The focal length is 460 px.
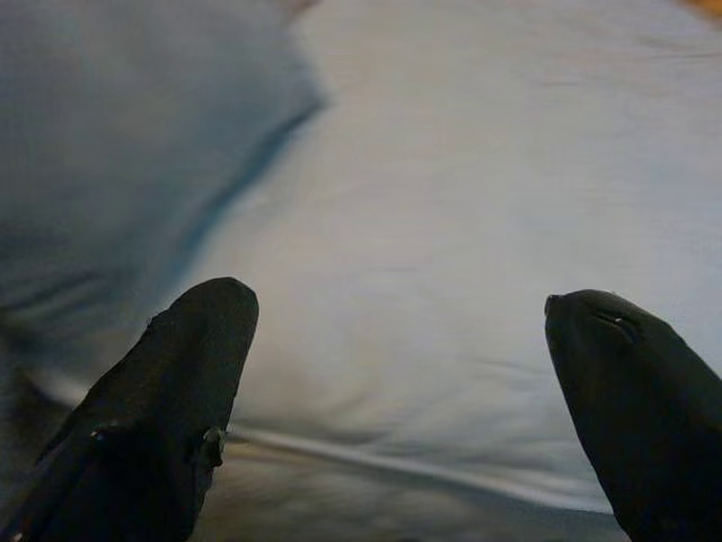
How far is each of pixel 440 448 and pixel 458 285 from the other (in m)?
0.117

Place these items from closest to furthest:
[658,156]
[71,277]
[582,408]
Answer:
[582,408], [71,277], [658,156]

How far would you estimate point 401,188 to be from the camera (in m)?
0.432

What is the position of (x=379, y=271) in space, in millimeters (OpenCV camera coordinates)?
(11, 1, 359)

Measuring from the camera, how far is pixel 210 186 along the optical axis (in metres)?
0.388

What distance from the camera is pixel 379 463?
31.7 cm

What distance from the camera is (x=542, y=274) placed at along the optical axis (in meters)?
0.349

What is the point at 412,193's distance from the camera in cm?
42.5

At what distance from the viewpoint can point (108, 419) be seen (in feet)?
0.191

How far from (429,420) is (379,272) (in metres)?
0.115

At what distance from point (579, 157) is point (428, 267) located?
0.222m

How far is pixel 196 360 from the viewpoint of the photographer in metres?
0.071

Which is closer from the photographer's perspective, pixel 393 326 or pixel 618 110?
pixel 393 326

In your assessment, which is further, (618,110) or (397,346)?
(618,110)

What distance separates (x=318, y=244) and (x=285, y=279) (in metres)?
0.043

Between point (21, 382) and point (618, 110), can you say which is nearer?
point (21, 382)

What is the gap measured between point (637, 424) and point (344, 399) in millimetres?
259

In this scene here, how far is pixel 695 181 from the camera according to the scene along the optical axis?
42.3 centimetres

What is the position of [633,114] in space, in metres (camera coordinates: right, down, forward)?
(0.301, -0.176, 0.518)

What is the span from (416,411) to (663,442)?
9.98 inches

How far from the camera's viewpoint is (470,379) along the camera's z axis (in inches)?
12.19

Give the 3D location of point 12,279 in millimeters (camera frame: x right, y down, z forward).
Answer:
(-206, 5, 267)

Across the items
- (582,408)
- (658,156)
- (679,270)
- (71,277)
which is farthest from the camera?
(658,156)
